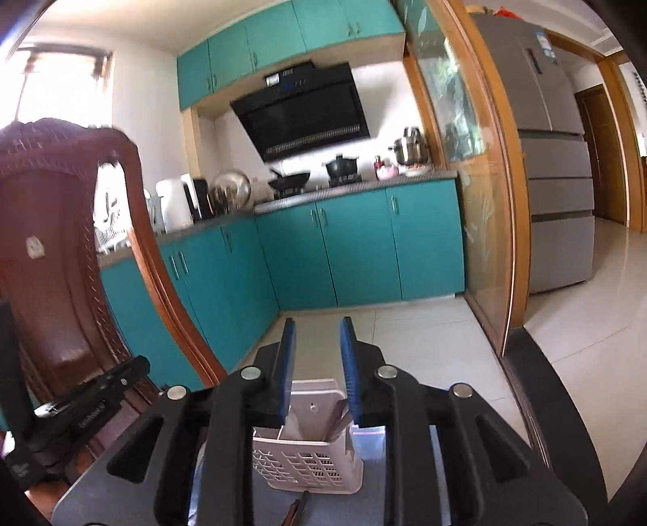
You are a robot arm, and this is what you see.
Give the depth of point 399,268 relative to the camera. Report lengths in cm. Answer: About 137.4 cm.
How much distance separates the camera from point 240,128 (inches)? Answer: About 66.0 in.
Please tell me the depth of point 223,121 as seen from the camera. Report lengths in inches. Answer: About 66.1 in.
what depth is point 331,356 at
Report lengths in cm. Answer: About 117.3 cm.
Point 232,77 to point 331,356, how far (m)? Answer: About 1.761 m.
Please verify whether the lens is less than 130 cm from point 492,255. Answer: Yes.
